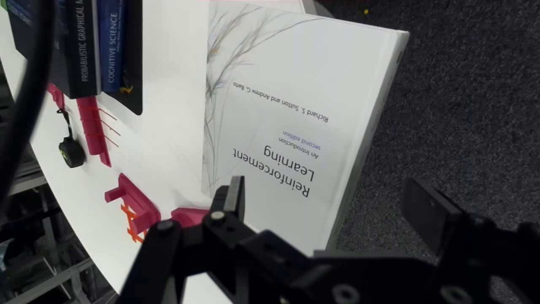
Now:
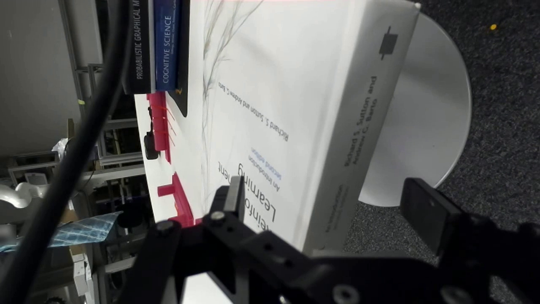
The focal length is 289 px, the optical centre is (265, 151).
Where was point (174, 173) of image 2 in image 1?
[120, 175]
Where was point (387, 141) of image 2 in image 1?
hidden
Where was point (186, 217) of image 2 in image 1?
[151, 218]
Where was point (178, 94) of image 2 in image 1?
[126, 92]
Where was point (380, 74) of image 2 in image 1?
[394, 74]
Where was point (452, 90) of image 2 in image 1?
hidden
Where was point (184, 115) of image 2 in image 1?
[138, 114]
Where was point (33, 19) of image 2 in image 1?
out of view
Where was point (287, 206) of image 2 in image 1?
[328, 166]
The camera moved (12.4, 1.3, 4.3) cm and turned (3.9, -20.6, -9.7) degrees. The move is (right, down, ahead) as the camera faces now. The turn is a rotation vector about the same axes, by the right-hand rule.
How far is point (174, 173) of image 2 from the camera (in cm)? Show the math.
Same point in image 1: (120, 175)
Lens distortion: small
Without the rotation = (120, 175) rotated by (-3.9, 20.6, 9.7) degrees = (230, 177)
Shift in x = 230 - 174 = 56 px
Pixels from centre = 230 - 265 = -35 px
Depth = (focal length × move right - pixels from centre × move ahead) / shift = (289 × 12.4 - (-35) × 4.3) / 56 = (3583.6 - (-150.5)) / 56 = 3734.1 / 56 = 66.7 cm
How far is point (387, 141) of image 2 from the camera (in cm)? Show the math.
Same point in image 1: hidden, so can't triangulate
Depth by eye ≈ 100.0 cm
